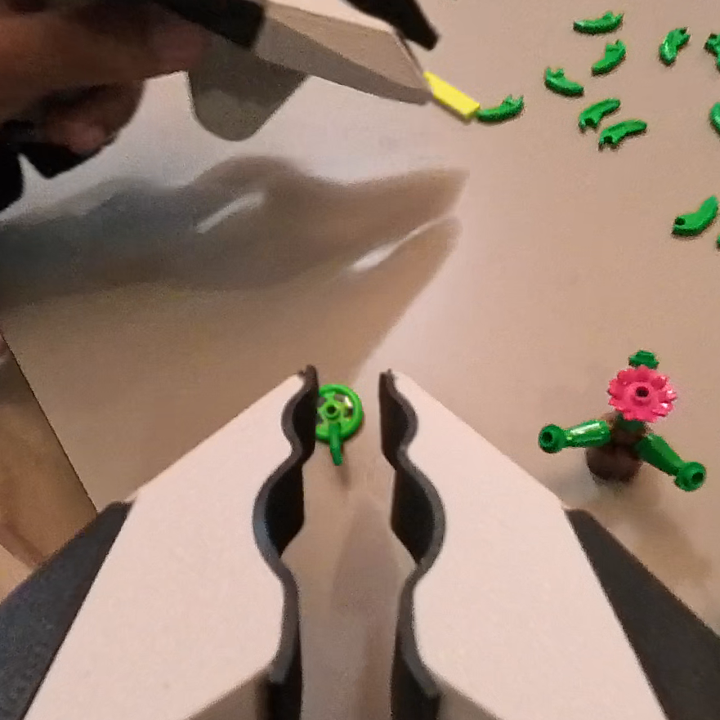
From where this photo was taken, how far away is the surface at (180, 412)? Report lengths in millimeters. It's about 221 mm away.
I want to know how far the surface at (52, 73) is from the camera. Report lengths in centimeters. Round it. The camera is 21 cm from the surface at (52, 73).
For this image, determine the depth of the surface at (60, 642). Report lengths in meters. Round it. 0.07 m.
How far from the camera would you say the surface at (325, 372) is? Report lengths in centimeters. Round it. About 22 cm from the camera.
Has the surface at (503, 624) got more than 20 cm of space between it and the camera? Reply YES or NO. NO
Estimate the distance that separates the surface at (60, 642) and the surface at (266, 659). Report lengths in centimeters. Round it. Around 2 cm.
